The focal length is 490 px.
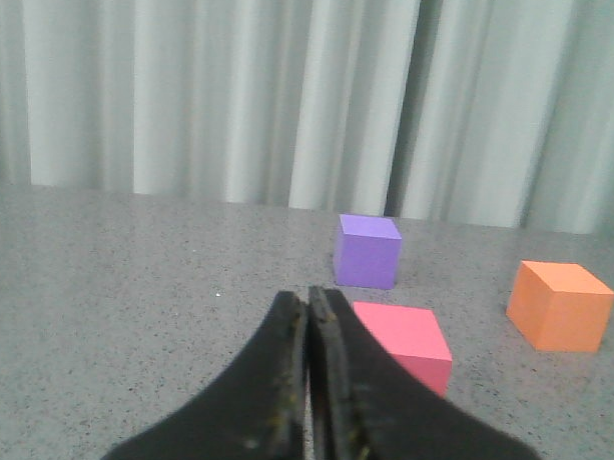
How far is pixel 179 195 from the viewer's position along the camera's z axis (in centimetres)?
76.0

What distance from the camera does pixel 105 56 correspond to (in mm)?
691

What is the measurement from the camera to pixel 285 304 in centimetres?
11.1

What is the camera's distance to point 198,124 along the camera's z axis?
0.726 meters

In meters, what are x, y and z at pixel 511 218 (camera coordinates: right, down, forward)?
(0.313, -0.018, 0.756)

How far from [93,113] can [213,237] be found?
289mm

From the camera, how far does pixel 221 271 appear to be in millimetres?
524

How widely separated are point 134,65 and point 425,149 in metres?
0.425

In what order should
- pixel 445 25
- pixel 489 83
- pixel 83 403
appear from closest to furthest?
pixel 83 403, pixel 445 25, pixel 489 83

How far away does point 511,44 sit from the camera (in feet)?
2.242

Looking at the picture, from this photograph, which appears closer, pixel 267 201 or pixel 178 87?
pixel 178 87

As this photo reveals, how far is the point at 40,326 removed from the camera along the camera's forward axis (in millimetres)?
404

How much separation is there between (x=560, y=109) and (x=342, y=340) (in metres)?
0.769

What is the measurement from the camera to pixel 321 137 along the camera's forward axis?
0.708 meters

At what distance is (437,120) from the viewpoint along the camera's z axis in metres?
0.701

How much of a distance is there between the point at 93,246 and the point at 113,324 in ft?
0.529

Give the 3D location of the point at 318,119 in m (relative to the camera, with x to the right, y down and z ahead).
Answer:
(0.016, -0.158, 0.694)

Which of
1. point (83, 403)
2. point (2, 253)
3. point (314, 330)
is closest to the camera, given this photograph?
point (314, 330)

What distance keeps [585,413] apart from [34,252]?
1.732ft

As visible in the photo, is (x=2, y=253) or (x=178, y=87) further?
(x=178, y=87)

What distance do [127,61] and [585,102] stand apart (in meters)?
0.662

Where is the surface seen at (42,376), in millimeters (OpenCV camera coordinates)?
(-186, 103, 352)

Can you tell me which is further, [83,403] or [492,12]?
[492,12]
